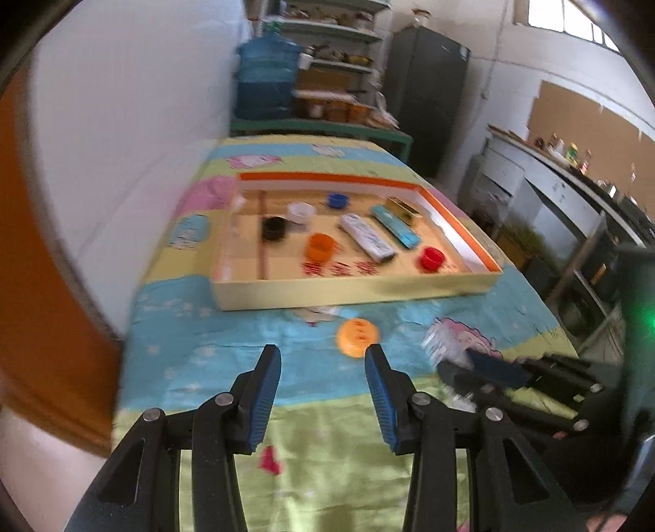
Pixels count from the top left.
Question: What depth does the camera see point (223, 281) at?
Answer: 0.170 m

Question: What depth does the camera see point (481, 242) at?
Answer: 0.348 m

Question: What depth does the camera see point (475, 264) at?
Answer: 0.280 m

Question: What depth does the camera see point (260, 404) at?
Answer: 0.082 m

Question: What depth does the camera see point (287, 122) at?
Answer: 0.849 m

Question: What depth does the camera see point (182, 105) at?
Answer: 0.267 m

